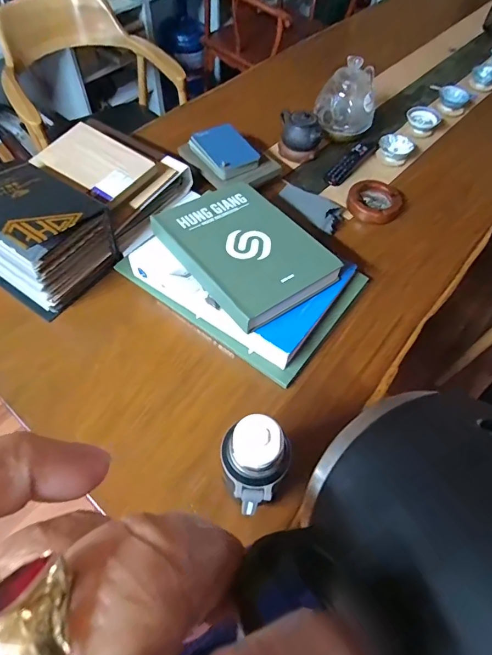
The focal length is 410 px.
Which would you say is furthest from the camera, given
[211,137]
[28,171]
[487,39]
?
[487,39]

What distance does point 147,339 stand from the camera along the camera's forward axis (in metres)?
0.74

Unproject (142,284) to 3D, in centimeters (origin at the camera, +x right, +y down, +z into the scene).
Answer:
(-19.6, -8.2, 77.1)

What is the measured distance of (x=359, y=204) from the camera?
0.90 metres

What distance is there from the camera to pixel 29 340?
2.312 ft

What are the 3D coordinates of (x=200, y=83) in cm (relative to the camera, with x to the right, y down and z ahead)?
(-24.5, -130.6, 217.2)

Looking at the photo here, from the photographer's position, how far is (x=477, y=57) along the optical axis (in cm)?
126.3

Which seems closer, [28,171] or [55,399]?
[55,399]

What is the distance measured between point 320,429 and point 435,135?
0.85 m

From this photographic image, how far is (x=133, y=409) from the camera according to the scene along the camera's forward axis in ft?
2.16

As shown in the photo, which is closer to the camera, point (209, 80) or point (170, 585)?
point (170, 585)

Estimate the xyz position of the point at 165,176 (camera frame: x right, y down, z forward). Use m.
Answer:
(-0.167, -0.314, 0.844)

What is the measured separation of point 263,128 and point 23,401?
43.81 inches

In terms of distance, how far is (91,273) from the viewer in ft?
2.55

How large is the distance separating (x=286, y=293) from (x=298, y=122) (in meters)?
0.50

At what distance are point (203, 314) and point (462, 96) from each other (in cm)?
99.4

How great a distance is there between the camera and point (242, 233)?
29.01 inches

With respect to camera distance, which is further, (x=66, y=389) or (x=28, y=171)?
(x=28, y=171)

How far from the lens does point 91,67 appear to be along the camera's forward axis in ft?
5.98

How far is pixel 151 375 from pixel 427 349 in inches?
48.76

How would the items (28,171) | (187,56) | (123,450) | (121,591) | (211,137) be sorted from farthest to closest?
(187,56) → (211,137) → (28,171) → (123,450) → (121,591)

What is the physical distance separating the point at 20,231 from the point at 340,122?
796mm

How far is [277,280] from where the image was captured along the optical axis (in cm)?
68.2
